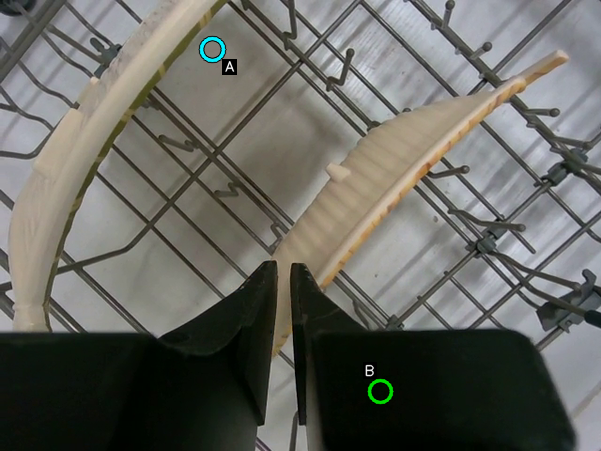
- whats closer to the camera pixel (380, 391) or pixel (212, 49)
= pixel (380, 391)
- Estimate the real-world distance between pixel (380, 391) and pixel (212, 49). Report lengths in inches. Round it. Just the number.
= 13
